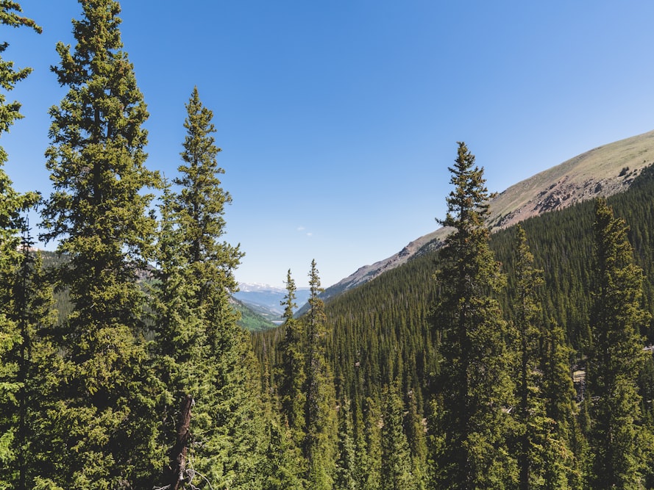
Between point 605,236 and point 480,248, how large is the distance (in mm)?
13327

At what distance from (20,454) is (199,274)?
8.96 meters

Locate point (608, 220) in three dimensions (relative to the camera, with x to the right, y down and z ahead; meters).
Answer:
(19.03, -1.63, 22.75)

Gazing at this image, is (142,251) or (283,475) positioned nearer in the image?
(142,251)

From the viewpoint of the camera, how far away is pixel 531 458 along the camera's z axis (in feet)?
63.0

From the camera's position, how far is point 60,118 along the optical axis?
34.8ft

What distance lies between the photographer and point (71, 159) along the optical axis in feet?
33.5

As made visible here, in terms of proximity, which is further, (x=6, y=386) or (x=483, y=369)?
(x=483, y=369)

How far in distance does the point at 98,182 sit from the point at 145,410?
761cm

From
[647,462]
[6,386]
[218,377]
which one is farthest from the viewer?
[647,462]

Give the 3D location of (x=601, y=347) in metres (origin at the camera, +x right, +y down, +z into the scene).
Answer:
(17.68, 6.66, 21.63)

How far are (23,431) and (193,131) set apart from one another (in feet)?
48.3

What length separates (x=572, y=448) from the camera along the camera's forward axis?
1660 inches

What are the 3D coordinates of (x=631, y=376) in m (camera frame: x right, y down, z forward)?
(18.83, 8.16, 20.76)

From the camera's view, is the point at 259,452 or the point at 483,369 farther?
the point at 259,452

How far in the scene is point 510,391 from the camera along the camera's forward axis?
16.0 metres

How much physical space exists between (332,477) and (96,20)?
44.0 m

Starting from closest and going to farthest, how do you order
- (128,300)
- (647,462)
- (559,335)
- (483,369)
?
(128,300) < (483,369) < (559,335) < (647,462)

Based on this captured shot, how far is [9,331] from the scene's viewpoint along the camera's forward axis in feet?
39.0

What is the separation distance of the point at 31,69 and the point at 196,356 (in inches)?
405

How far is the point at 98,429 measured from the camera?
939 cm

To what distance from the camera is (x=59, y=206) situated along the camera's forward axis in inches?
402

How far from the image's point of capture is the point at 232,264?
1808 centimetres
